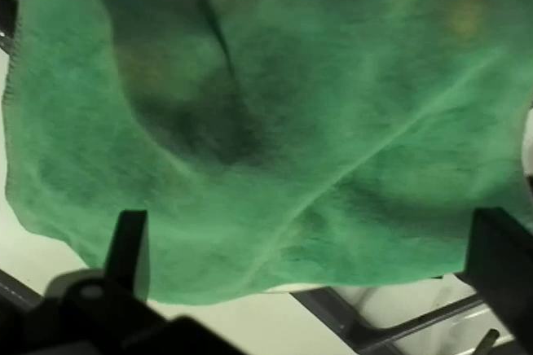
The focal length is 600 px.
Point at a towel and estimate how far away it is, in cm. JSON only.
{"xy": [293, 111], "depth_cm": 16.1}
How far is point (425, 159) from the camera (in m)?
0.18
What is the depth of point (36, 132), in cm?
17.4
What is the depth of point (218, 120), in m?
0.16
